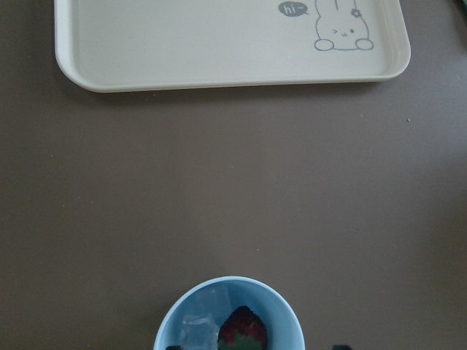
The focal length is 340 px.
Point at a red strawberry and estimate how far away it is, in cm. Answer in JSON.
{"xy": [244, 332], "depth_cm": 22.2}
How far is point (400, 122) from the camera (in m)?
0.310
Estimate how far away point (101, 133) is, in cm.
26.3
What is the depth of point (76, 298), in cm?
23.7
